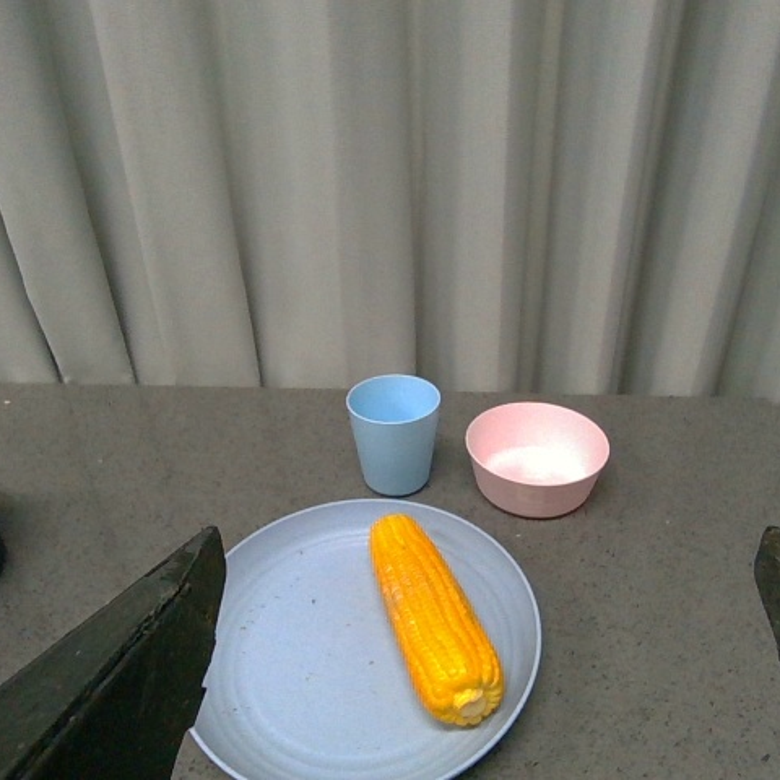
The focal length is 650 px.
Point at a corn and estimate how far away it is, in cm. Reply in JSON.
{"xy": [449, 654], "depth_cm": 35.9}
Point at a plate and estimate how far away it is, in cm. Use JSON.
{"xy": [309, 699], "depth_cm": 38.4}
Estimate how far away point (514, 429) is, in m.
0.59
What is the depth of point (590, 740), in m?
0.36
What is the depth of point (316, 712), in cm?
37.7
